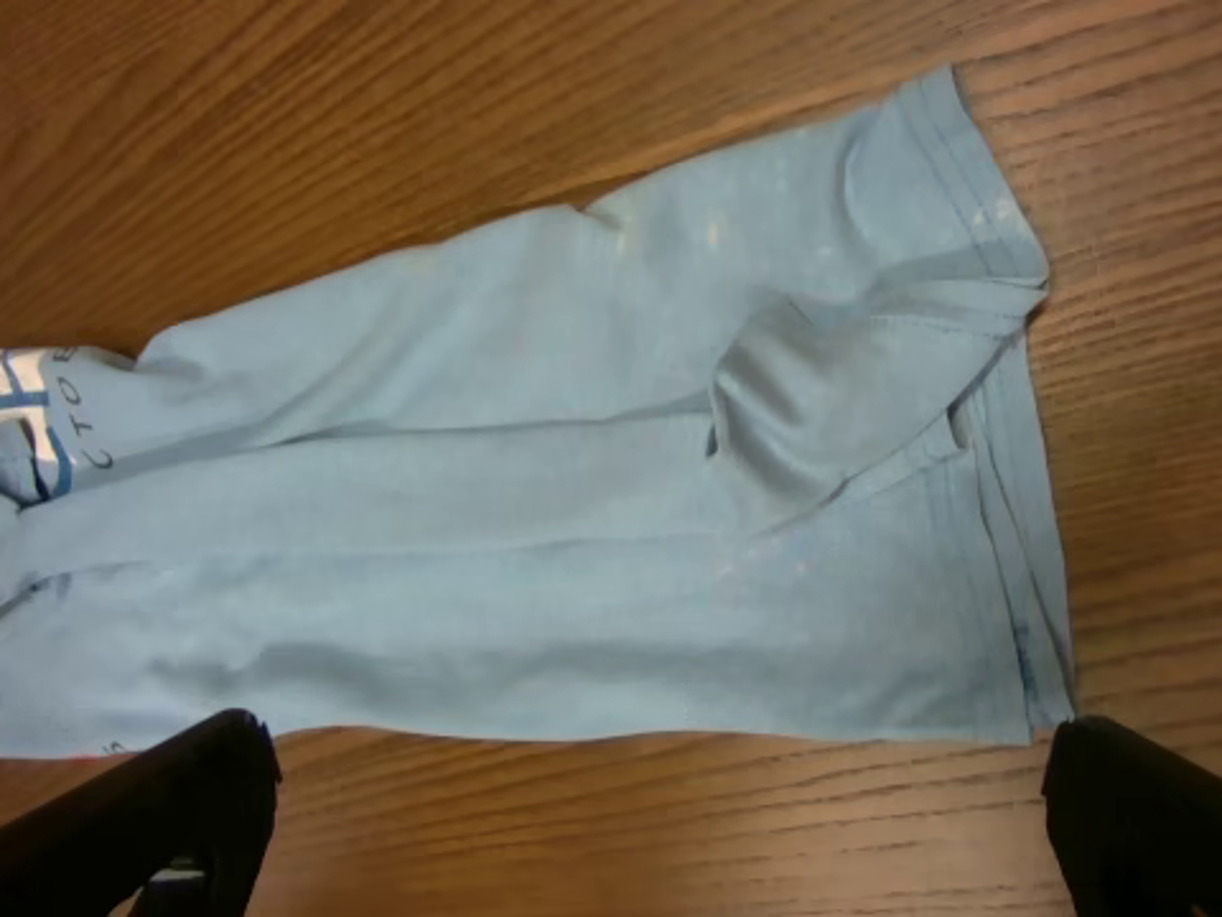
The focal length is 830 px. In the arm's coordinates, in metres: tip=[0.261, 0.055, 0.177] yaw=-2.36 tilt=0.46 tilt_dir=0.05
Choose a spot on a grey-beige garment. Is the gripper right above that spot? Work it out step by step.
Grey-beige garment: at (584, 480)
Where the gripper would land: (858, 494)
Error right in the image ~ -0.099 m
Error up in the image ~ -0.002 m
Image right, in the arm's axes = (cos(yaw), sin(yaw)) = (cos(-2.36), sin(-2.36)) = (-0.710, -0.704)
Image up, in the arm's axes = (-sin(yaw), cos(yaw)) = (0.704, -0.710)
Move = error right * image right + error up * image up = -0.099 * (-0.710, -0.704) + (-0.002) * (0.704, -0.710) = (0.069, 0.071) m
Target = tip + move = (0.261, 0.055) + (0.069, 0.071) = (0.330, 0.126) m
Length of the move = sqrt(0.069**2 + 0.071**2) = 0.099 m
Lined up (within 0.02 m)? 0.099 >= 0.02, so no
